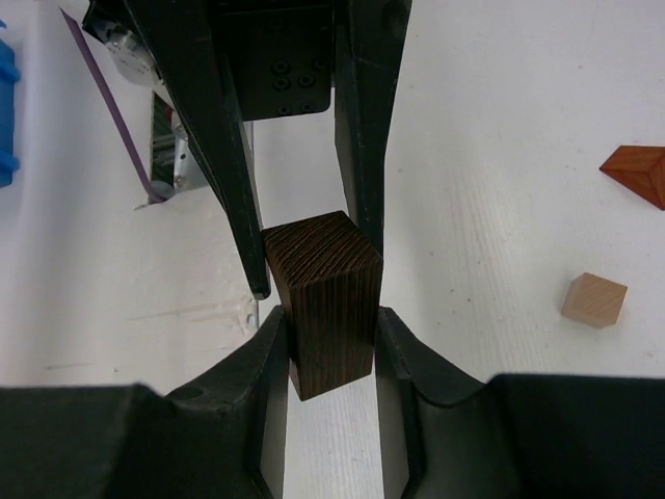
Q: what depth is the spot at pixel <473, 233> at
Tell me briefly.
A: 347 mm or so.
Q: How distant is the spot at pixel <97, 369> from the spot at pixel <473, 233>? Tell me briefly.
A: Around 375 mm.
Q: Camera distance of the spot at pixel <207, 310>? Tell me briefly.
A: Roughly 385 mm.
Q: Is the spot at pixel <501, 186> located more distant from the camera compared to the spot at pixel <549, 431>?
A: yes
